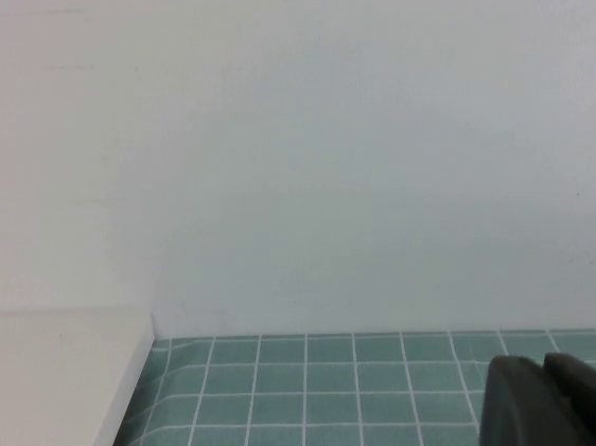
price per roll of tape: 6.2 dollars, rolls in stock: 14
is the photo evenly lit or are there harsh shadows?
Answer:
the lighting looks soft and fairly even, with no harsh shadows.
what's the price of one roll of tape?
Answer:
one roll of tape costs 6.2 dollars.
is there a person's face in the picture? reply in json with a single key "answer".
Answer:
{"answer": "no"}
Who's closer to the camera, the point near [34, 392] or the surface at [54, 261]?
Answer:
point near [34, 392]
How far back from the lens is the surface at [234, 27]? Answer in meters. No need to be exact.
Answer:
0.57
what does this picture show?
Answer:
a plain pale wall above a green surface with a grid of light lines, with a flat off-white surface at the left and part of a dark gripper at the lower right.
